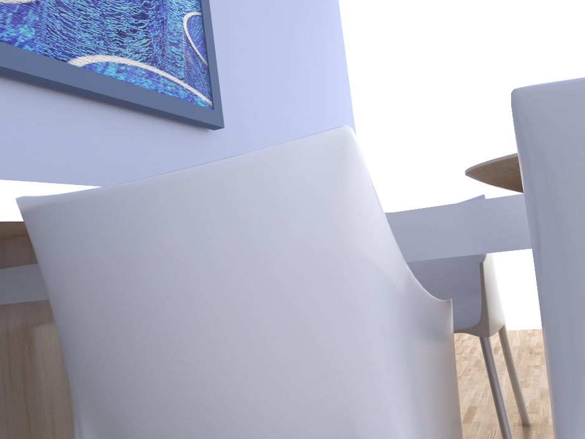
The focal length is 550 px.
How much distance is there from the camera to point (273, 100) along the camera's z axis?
2.78 metres

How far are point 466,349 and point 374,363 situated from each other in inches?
111

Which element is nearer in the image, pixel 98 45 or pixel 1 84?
pixel 1 84

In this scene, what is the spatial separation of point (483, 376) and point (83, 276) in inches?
91.1

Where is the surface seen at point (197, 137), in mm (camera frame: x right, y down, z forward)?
(-363, -314, 2120)

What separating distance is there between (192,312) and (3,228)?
53 centimetres

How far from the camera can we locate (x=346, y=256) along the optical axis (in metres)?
0.51

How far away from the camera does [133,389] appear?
584 millimetres

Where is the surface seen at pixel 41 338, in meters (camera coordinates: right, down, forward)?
(-0.49, 0.23, 1.09)

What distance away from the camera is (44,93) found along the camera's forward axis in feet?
4.88

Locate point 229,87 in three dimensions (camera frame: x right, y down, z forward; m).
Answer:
(-0.27, -0.57, 2.39)

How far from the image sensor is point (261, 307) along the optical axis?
0.51 metres

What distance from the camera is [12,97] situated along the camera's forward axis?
140 cm

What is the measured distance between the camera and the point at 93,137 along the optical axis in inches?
64.0

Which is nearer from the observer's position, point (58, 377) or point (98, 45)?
point (58, 377)

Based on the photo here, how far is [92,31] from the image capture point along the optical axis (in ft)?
5.21

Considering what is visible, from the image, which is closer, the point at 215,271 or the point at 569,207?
the point at 569,207

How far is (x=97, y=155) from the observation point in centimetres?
163

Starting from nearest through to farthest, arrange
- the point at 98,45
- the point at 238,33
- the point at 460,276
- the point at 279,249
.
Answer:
1. the point at 279,249
2. the point at 98,45
3. the point at 460,276
4. the point at 238,33

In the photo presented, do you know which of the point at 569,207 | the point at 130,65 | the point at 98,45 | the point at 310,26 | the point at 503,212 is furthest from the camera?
the point at 310,26

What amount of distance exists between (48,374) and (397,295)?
82 centimetres

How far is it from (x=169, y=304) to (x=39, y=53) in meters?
1.13

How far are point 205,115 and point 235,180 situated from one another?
162cm
